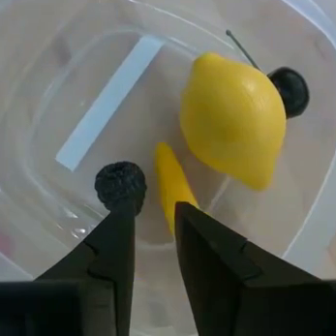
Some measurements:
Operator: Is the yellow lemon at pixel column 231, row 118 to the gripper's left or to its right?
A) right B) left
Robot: A) right
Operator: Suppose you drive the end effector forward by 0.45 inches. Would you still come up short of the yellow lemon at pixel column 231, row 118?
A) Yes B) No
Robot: A) Yes
